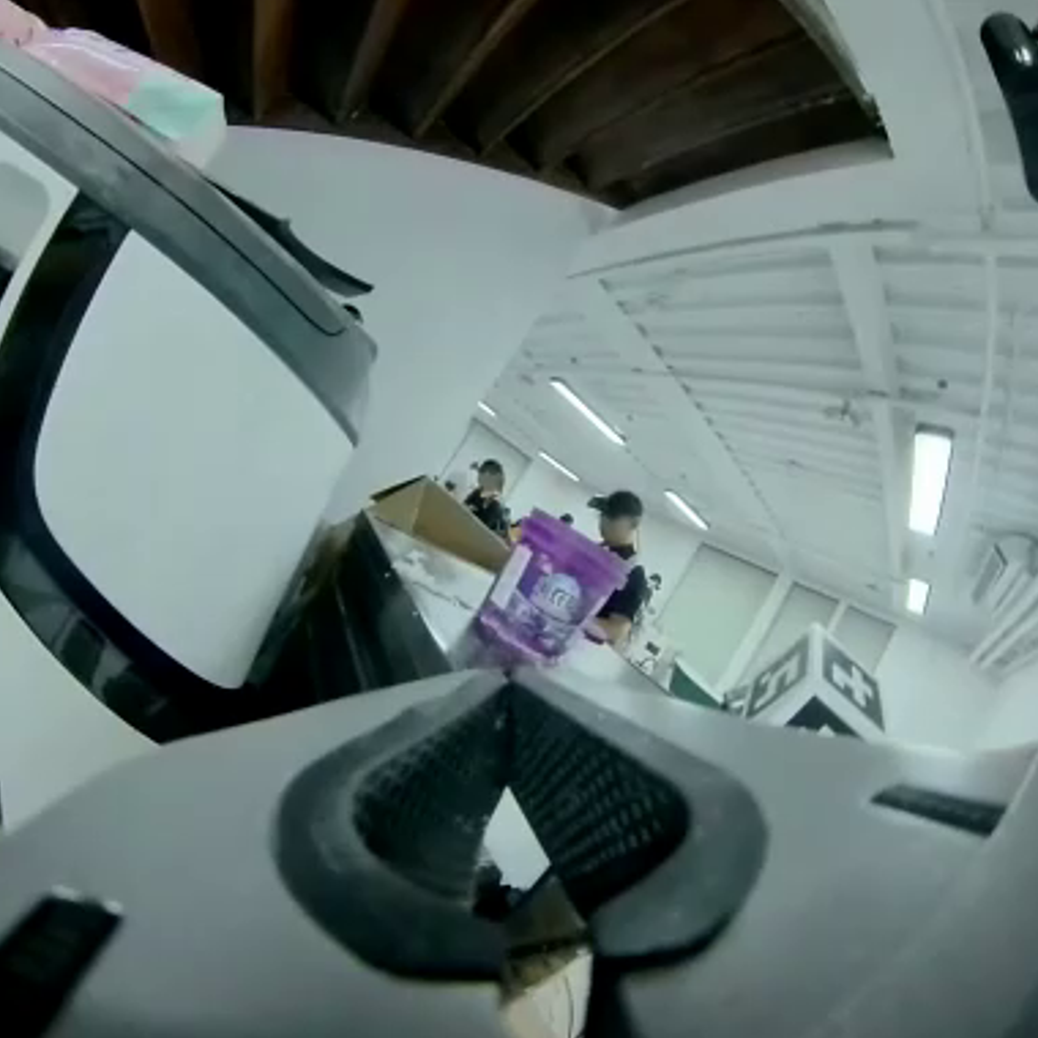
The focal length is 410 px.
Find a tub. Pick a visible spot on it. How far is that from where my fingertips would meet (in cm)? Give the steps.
Where the fingertips would meet: pixel (530, 657), depth ≈ 11.0 cm
Tub: pixel (555, 588), depth ≈ 49.5 cm
Ahead = object depth - fingertip depth = 49.5 - 11.0 = 38.5 cm
Right of the fingertips ≈ 5.8 cm
Down from the fingertips ≈ 9.6 cm
Total distance = √(ahead² + right² + down²) = √(38.5² + 5.8² + 9.6²) = 40.1 cm
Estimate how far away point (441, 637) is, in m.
0.381
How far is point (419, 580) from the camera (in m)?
0.507
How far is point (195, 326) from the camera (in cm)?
20.7
